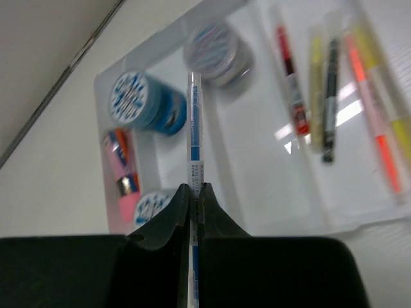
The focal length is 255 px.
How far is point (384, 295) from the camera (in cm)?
19.7
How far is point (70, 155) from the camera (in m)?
0.468
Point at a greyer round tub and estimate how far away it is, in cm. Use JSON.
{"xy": [218, 51], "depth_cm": 25.0}
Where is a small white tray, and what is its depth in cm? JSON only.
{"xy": [257, 192], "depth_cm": 25.9}
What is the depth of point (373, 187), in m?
0.207
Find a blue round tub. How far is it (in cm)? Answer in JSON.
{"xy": [144, 103], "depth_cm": 26.2}
